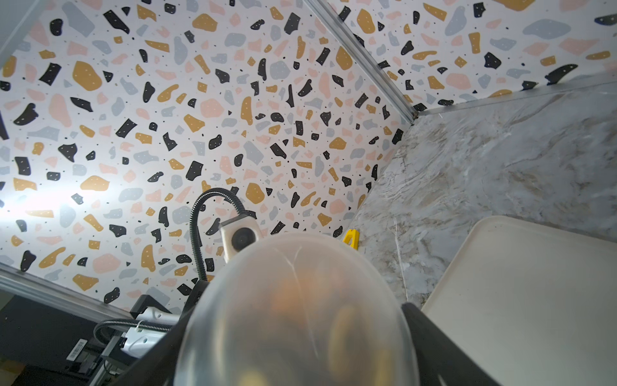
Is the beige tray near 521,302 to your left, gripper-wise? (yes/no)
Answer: No
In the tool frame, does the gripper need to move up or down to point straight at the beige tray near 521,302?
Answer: Down
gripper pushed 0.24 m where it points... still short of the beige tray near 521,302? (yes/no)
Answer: No
